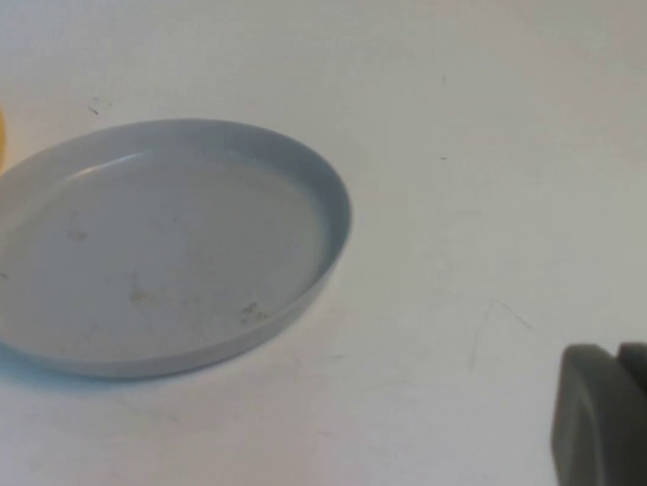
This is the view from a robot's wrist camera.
Prompt: the depth at the surface at (34, 474), in mm? Digits only.
Response: 275

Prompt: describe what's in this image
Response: A shallow round grey plate with a few smudges sits on a scuffed white surface, with a bit of something yellow at the left edge and dark gripper fingers at the lower right.

Prompt: Say whether the grey plate seen at (150, 251) is located less than 200 millimeters from the camera that shot this. Return a boolean.
Response: False

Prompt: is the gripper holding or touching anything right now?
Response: No, it doesn't appear to be holding or touching anything.

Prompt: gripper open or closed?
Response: It looks closed or nearly closed, with only a thin gap visible between the fingers, though they're partly cut off by the frame.

